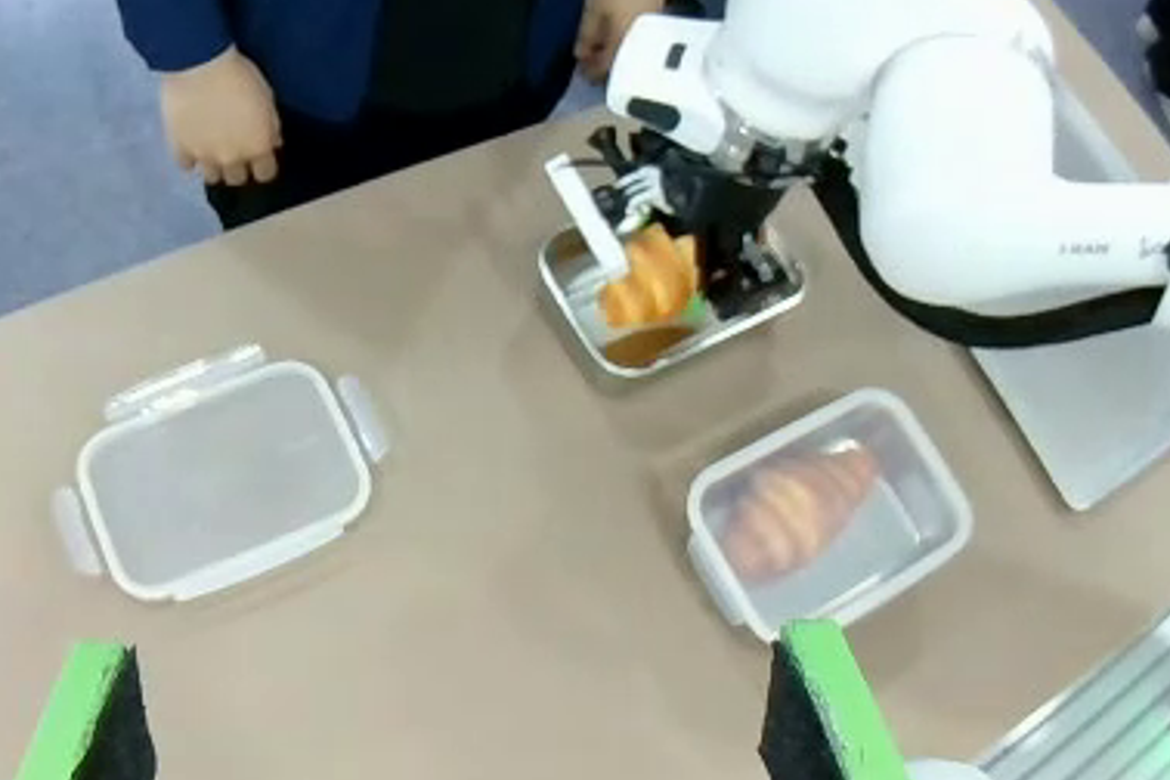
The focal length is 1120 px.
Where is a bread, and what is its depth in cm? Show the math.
Pixel: (800, 502)
Endpoints: (784, 458), (816, 555)
Span in pixels = √((816 - 784)² + (555 - 458)²) = 102 px
Physical span ≈ 7.3 cm
Depth = focal length × physical span / span in pixels = 1120 × 7.3 / 102 = 80.2 cm
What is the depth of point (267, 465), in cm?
75.8
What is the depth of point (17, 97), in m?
1.97
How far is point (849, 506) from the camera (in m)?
0.77
